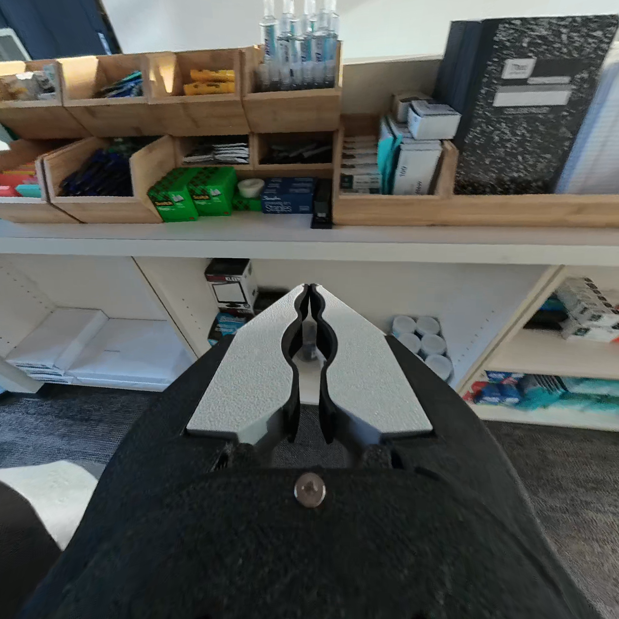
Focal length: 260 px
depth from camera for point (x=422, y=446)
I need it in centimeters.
Roughly 6.1 cm from the viewpoint.
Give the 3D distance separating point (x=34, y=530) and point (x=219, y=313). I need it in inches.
It's about 29.8 in.
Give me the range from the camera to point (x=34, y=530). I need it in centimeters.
About 23.1 cm from the camera.
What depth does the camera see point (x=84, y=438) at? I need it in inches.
Around 42.8 in.
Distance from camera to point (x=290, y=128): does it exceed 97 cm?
no
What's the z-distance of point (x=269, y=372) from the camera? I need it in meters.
0.079 m.
